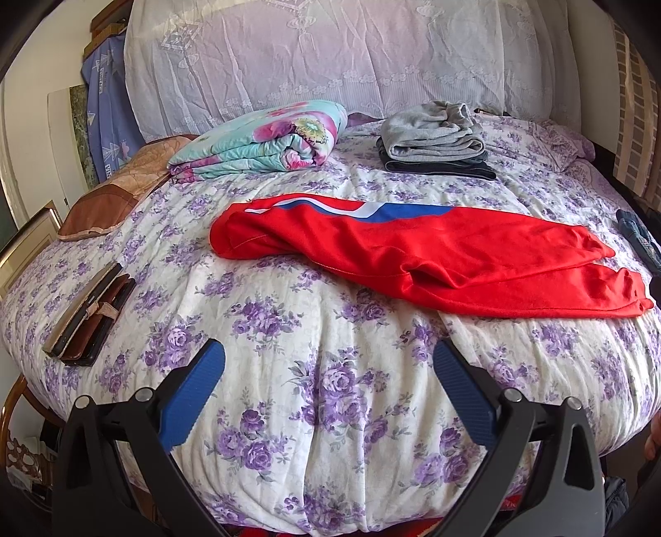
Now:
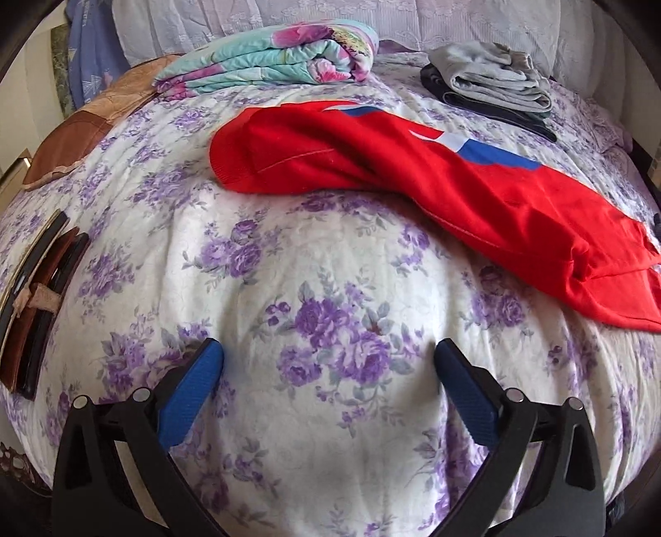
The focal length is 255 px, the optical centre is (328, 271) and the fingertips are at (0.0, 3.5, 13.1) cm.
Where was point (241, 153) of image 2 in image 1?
[224, 238]
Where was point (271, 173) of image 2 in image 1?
[239, 249]
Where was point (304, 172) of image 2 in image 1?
[255, 247]
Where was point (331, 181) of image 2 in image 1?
[269, 251]
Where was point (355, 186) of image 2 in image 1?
[282, 252]
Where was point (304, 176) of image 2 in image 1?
[255, 249]
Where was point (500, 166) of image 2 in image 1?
[399, 220]
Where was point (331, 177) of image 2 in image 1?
[268, 249]
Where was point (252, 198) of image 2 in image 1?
[233, 261]
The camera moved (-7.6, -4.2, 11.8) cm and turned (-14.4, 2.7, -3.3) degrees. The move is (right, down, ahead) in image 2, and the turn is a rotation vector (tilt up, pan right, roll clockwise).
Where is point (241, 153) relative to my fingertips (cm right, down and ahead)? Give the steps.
Match in image 1: (224, 238)
Lens distortion: too large to triangulate
Estimated depth ~ 13.7 cm
Right of the camera ~ -5.3 cm
Down from the camera ~ -7.2 cm
Offset = (right, down, depth) - fingertips = (-5.3, -7.2, 13.7) - (0.0, 3.5, 13.1) = (-5.3, -10.7, 0.6) cm
Is that point where the fingertips would close? no
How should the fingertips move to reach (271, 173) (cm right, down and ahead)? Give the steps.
Match in image 1: (239, 249)
Lens distortion: too large to triangulate
Estimated depth ~ 13.9 cm
Right of the camera ~ -3.3 cm
Down from the camera ~ -5.7 cm
Offset = (right, down, depth) - fingertips = (-3.3, -5.7, 13.9) - (0.0, 3.5, 13.1) = (-3.3, -9.2, 0.8) cm
Is that point where the fingertips would close? no
